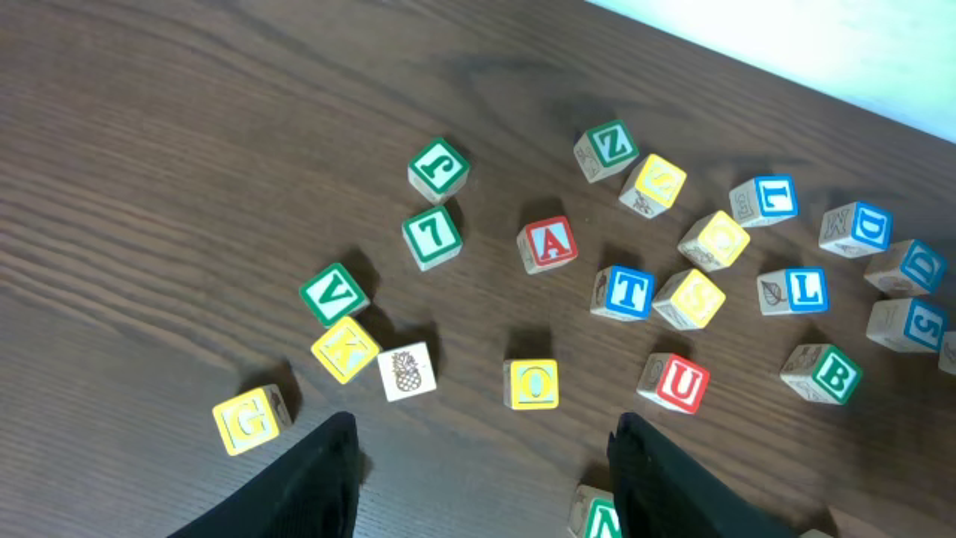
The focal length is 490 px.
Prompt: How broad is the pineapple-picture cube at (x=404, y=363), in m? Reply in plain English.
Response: In reality, the pineapple-picture cube at (x=404, y=363) is 0.030 m wide.

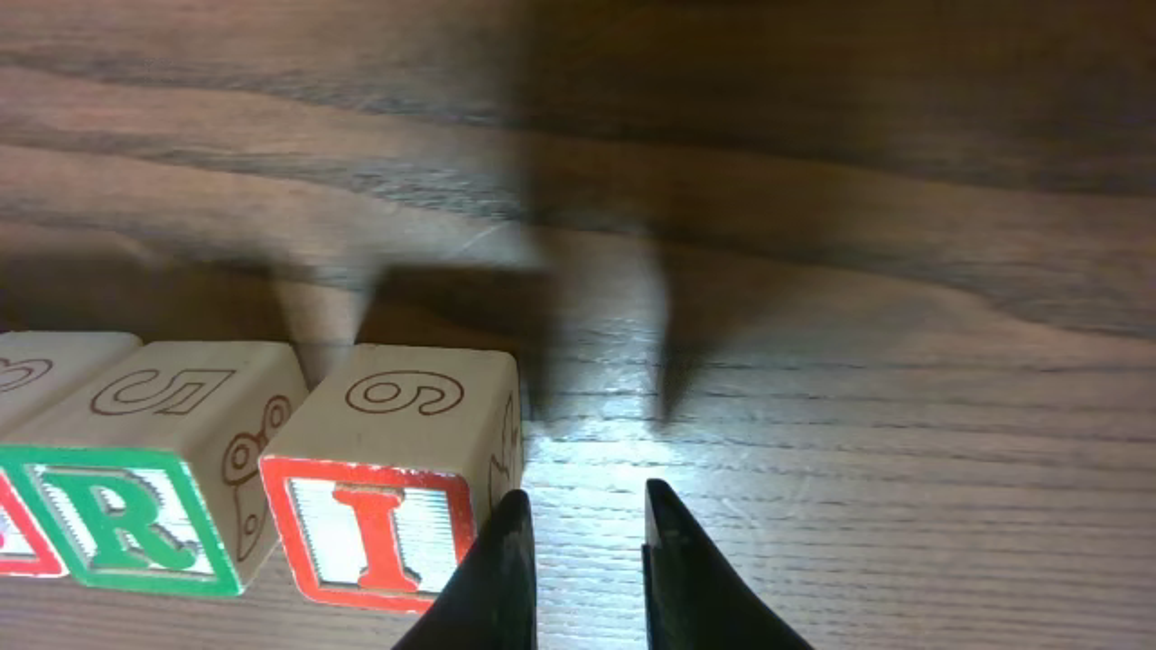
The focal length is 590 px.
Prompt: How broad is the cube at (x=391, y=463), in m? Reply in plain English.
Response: In reality, the cube at (x=391, y=463) is 0.039 m wide.

